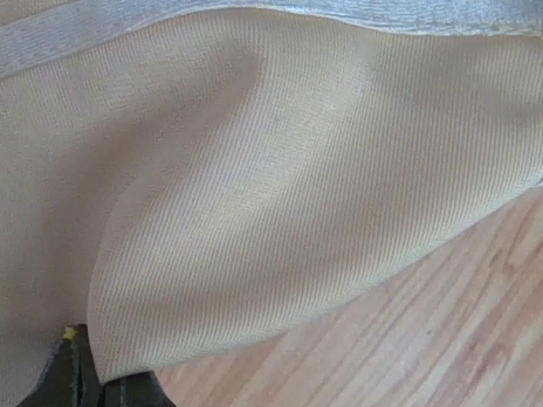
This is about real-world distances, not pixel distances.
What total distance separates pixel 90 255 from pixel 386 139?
59 millimetres

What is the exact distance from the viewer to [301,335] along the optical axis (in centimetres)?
19.4

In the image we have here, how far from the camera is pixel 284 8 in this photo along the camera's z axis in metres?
0.144

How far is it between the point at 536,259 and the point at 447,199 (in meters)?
0.114

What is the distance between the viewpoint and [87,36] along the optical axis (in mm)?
139

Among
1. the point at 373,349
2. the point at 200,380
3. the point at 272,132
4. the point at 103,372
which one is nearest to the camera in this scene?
the point at 103,372

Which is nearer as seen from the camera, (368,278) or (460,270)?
(368,278)

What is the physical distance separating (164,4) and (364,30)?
0.036 meters

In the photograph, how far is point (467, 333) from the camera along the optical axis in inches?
8.91

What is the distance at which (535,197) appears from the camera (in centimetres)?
23.1

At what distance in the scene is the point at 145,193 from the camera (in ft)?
0.450

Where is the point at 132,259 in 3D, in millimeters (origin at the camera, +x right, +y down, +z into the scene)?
(-24, 10, 129)

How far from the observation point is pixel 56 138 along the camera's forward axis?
0.464 feet

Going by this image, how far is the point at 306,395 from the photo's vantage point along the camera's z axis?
7.83 inches

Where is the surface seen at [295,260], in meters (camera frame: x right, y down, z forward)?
(0.003, 0.009, 0.129)

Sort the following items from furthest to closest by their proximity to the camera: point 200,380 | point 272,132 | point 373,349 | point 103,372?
point 373,349 > point 200,380 > point 272,132 > point 103,372

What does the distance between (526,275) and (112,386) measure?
6.23 inches

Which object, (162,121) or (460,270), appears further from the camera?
(460,270)

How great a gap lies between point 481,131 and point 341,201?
0.025 meters

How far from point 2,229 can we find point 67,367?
0.131 feet

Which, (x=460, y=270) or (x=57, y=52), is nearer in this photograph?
(x=57, y=52)

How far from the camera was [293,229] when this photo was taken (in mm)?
130

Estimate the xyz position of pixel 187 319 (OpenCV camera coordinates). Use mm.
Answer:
(-14, 19, 124)
